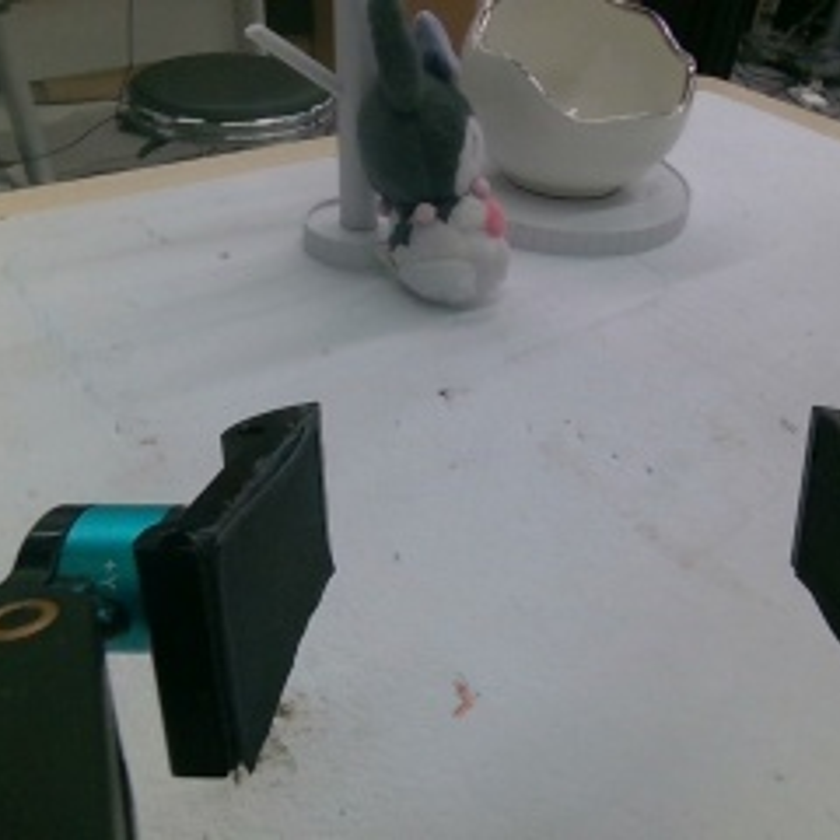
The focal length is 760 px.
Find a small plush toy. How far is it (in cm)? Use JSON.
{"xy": [446, 250], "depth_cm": 34.4}
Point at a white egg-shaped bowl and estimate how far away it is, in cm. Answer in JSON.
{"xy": [579, 71], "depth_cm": 48.0}
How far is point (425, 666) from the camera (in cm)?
21.7
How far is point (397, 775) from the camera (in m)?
0.193
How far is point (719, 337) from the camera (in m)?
0.370
